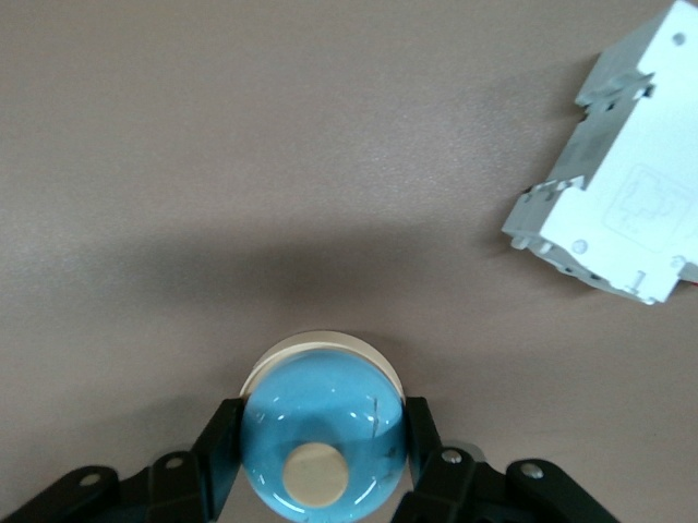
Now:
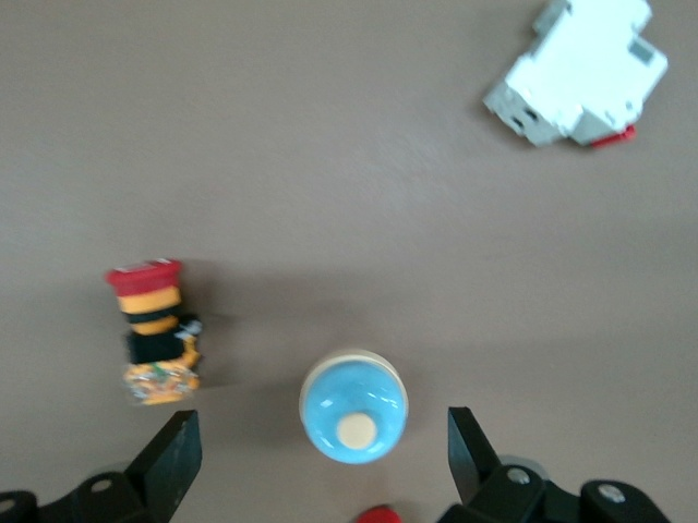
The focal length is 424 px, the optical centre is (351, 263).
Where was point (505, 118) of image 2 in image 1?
[541, 256]
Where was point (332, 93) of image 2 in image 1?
[263, 242]
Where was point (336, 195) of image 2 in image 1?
hidden
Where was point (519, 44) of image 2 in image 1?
[556, 132]
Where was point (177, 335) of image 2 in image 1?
out of view
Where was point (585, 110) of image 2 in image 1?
[686, 263]
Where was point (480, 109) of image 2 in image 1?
[498, 241]
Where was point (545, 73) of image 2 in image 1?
[610, 209]
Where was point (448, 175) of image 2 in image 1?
[456, 348]
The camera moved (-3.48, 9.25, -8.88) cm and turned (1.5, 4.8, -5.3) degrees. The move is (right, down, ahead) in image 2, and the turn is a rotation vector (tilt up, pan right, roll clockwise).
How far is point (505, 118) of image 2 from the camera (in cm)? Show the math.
In image 1: (541, 256)
Lens distortion: small
Corrected for the turn = (541, 256) rotated by (-1.5, -4.8, 5.3) degrees = (499, 283)
Shift in y = 283 - 118 = 165 px
Pixels from centre = 283 - 263 = 20 px
Depth = (focal length * move down - pixels from centre * move ahead) / shift = (424 * 9.25 - 20 * (-8.88)) / 165 = (3922 - (-177.6)) / 165 = 4099.6 / 165 = 24.8 cm
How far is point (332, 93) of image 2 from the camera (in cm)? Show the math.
In image 1: (263, 242)
Lens distortion: small
Corrected for the turn = (263, 242) rotated by (-1.5, -4.8, 5.3) degrees = (227, 243)
Shift in y = 243 - 93 = 150 px
Pixels from centre = 243 - 263 = -20 px
Depth = (focal length * move down - pixels from centre * move ahead) / shift = (424 * 9.25 - (-20) * (-8.88)) / 150 = (3922 - 177.6) / 150 = 3744.4 / 150 = 25.0 cm
